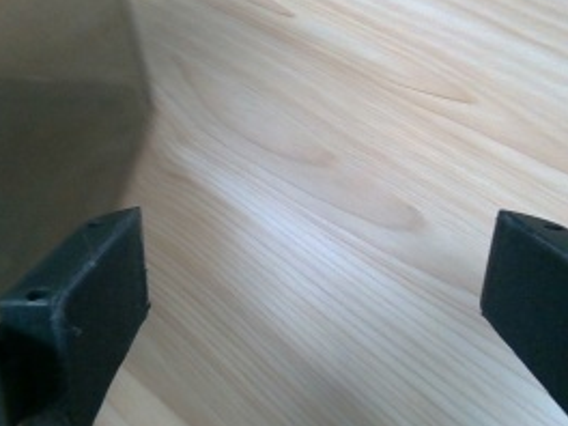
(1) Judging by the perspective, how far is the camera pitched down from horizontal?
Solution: 58°
